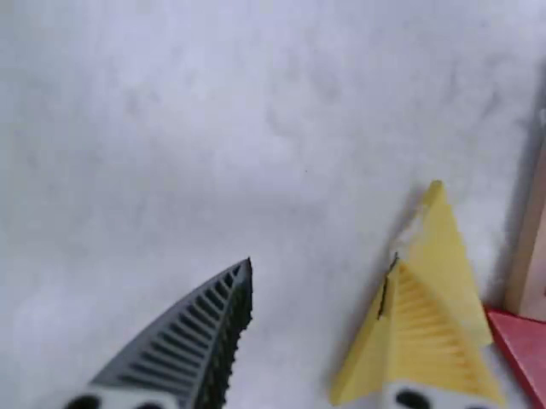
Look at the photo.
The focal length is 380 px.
Depth estimate for the big yellow triangle located at (444, 246), please. I need it in inches.
Answer:
5.6 inches
How far from pixel (318, 140) is the big yellow triangle located at (444, 246)? I need it in inches.
Answer:
2.4 inches
What is the depth value of pixel (485, 114)? I need it in inches.
Answer:
6.0 inches
How far away from the viewer does pixel (454, 371) sit? I need it in inches.
Answer:
3.4 inches
Could you tell me how far apart pixel (389, 253) and pixel (454, 371) really are? I need it in inches.
Answer:
2.7 inches
I need the actual distance from pixel (435, 18) to pixel (471, 383), not the on-screen one. I need it in inches.
Answer:
5.1 inches
Find the depth of pixel (271, 336). I need it in inches.
Answer:
5.9 inches
how far away is pixel (271, 336) from pixel (485, 114)
I need it in inches.
Answer:
4.7 inches
